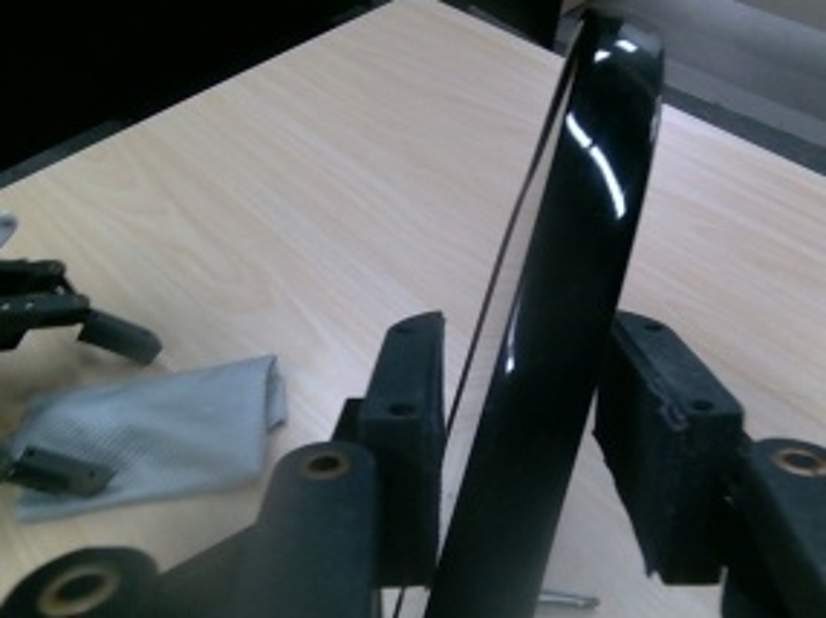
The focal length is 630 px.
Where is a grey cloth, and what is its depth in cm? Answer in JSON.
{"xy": [171, 428], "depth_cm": 31.2}
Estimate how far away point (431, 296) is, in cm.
38.7
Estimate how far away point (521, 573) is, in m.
0.084
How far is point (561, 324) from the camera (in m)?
0.083
